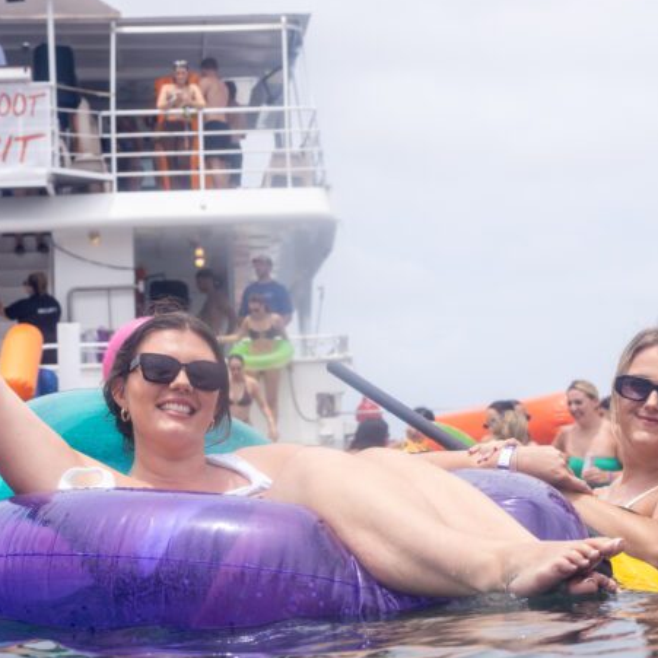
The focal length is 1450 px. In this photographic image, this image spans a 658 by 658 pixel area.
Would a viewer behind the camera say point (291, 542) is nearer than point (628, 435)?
Yes

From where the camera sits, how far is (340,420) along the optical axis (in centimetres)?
1512

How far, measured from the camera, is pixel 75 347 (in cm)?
1404

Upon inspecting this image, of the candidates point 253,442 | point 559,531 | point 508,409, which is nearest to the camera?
point 559,531

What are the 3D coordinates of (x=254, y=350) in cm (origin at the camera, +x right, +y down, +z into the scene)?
(-74, 22, 1452)

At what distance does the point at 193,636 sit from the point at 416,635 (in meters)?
0.60

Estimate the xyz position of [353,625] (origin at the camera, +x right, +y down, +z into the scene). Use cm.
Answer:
(6, 75, 373)

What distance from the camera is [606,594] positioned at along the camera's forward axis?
154 inches

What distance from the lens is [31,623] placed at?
3968mm

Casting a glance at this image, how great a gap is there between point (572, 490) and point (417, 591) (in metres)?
1.00

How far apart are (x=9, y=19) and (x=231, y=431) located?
454 inches

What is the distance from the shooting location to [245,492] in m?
4.36

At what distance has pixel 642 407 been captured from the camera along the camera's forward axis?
4.65 m

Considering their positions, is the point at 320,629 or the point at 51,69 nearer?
the point at 320,629

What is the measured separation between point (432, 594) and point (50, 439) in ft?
4.02

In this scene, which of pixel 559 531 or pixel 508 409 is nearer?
pixel 559 531

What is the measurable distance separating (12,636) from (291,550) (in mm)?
748

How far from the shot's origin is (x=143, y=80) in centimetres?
1785

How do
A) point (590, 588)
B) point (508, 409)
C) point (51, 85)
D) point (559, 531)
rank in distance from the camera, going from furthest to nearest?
point (51, 85) > point (508, 409) > point (559, 531) > point (590, 588)

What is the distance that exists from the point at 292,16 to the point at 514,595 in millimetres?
13331

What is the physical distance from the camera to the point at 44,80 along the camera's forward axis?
15998 millimetres

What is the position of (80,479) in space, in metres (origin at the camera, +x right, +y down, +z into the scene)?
(-0.73, 0.44, 4.27)

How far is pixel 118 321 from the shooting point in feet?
50.5
